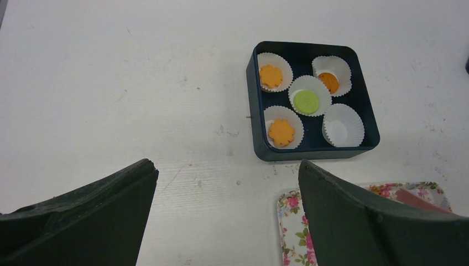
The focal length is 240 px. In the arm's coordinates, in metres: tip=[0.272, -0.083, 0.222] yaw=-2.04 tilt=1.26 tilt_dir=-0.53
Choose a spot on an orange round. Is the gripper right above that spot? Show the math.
Orange round: pixel (329, 82)
Going straight down, the gripper lands at: (203, 199)
Offset right in the picture ≈ 0.216 m
Offset up in the picture ≈ 0.213 m
Picture right, in the arm's axes = (cos(yaw), sin(yaw)) = (cos(-2.04), sin(-2.04)) = (-0.452, -0.892)
Picture up, in the arm's axes = (-sin(yaw), cos(yaw)) = (0.892, -0.452)
Move = offset right × picture right + offset up × picture up = 0.216 × (-0.452, -0.892) + 0.213 × (0.892, -0.452) = (0.092, -0.289) m
Target = tip + move = (0.272, -0.083) + (0.092, -0.289) = (0.364, -0.372) m
Length of the move = √(0.092² + (-0.289)²) = 0.303 m
Lined up (within 0.02 m)? 0.303 ≥ 0.02, so no
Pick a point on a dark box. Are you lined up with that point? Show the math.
Dark box: pixel (312, 152)
Going straight down, the gripper lands at: (203, 199)
Offset right in the picture ≈ 0.149 m
Offset up in the picture ≈ 0.066 m
Picture right, in the arm's axes = (cos(yaw), sin(yaw)) = (cos(-2.04), sin(-2.04)) = (-0.452, -0.892)
Picture up, in the arm's axes = (-sin(yaw), cos(yaw)) = (0.892, -0.452)
Move = offset right × picture right + offset up × picture up = 0.149 × (-0.452, -0.892) + 0.066 × (0.892, -0.452) = (-0.008, -0.163) m
Target = tip + move = (0.272, -0.083) + (-0.008, -0.163) = (0.264, -0.246) m
Length of the move = √((-0.008)² + (-0.163)²) = 0.163 m
Lined up (within 0.02 m)? 0.163 ≥ 0.02, so no
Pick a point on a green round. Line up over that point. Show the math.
Green round: pixel (306, 101)
Going straight down, the gripper lands at: (203, 199)
Offset right in the picture ≈ 0.167 m
Offset up in the picture ≈ 0.169 m
Picture right, in the arm's axes = (cos(yaw), sin(yaw)) = (cos(-2.04), sin(-2.04)) = (-0.452, -0.892)
Picture up, in the arm's axes = (-sin(yaw), cos(yaw)) = (0.892, -0.452)
Move = offset right × picture right + offset up × picture up = 0.167 × (-0.452, -0.892) + 0.169 × (0.892, -0.452) = (0.075, -0.225) m
Target = tip + move = (0.272, -0.083) + (0.075, -0.225) = (0.347, -0.308) m
Length of the move = √(0.075² + (-0.225)²) = 0.237 m
Already lined up (within 0.02 m)? 0.237 ≥ 0.02, so no
